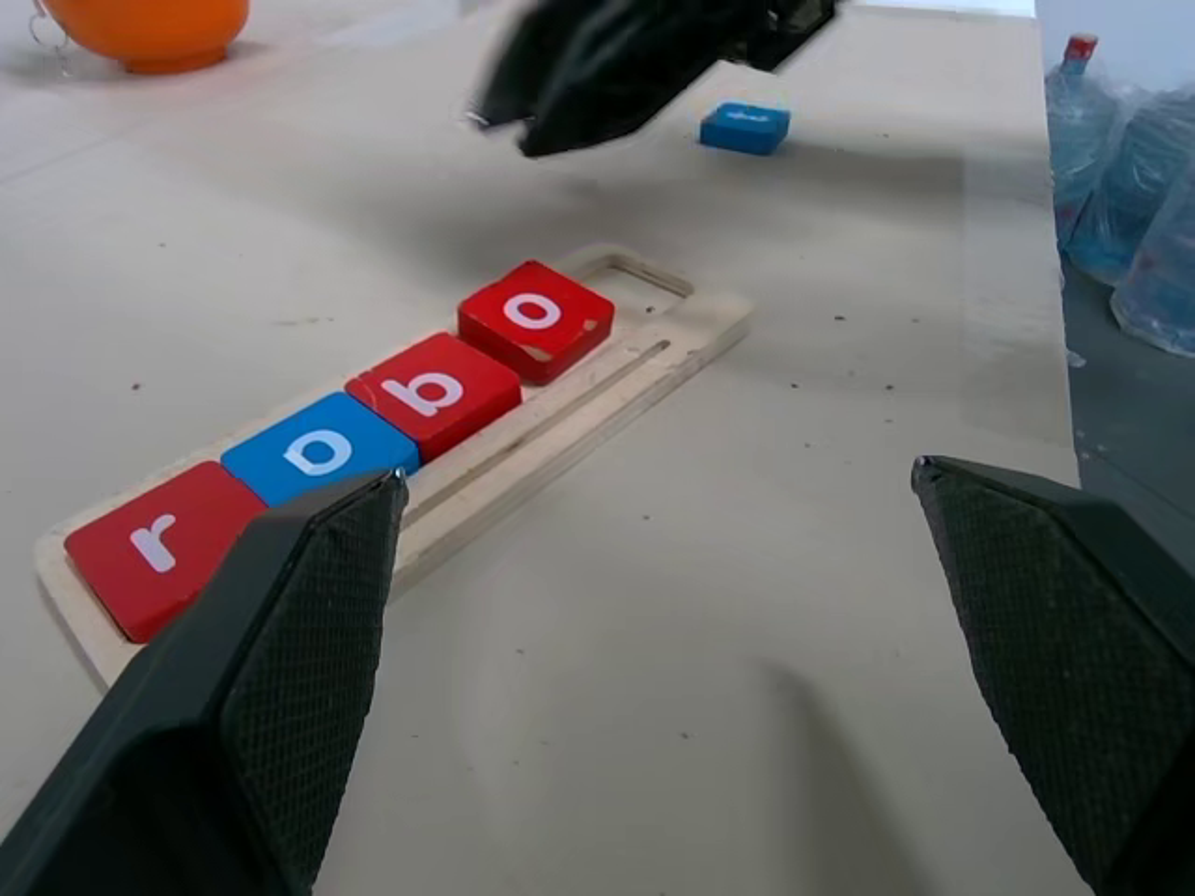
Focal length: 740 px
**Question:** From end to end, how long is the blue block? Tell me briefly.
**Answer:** Looks like 3.7 centimeters.

